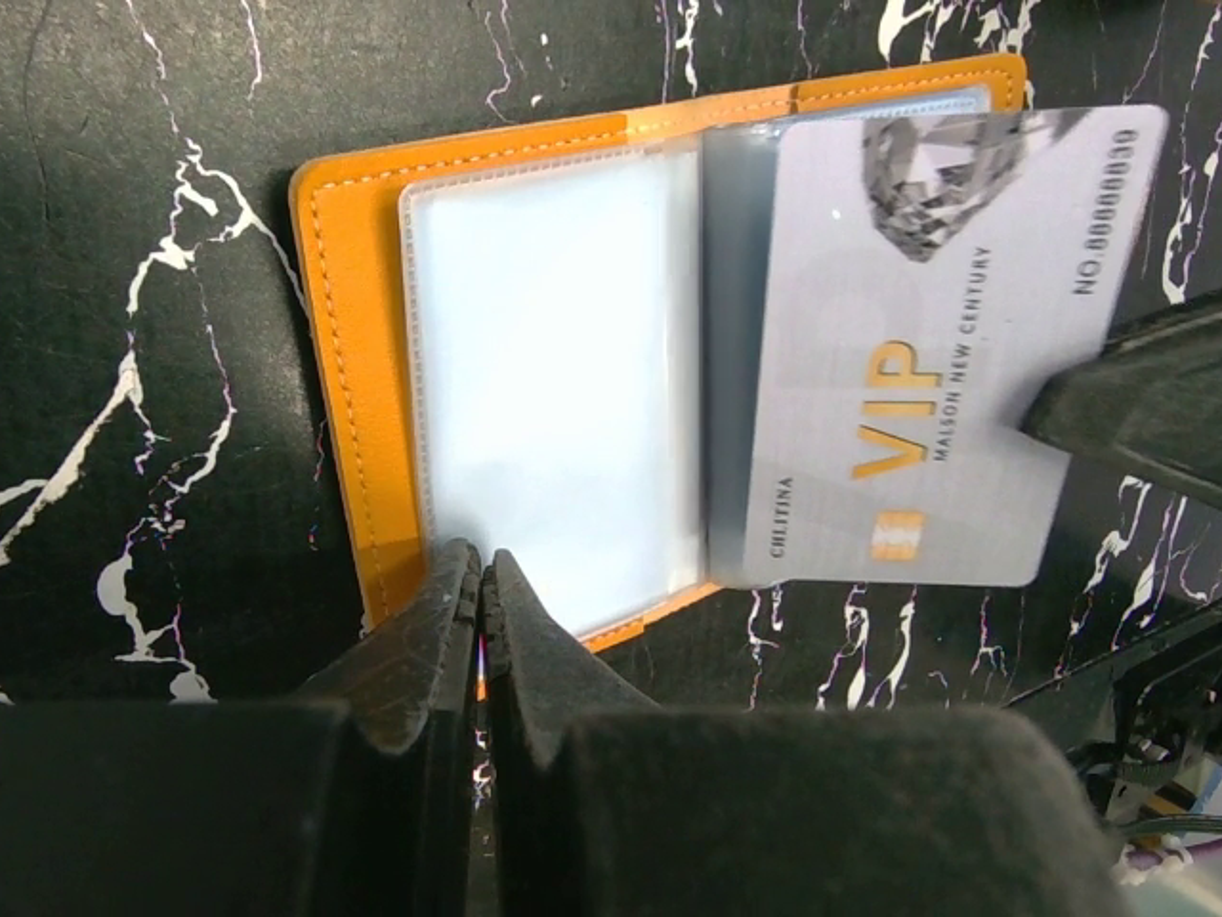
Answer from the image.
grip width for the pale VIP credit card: 5 centimetres
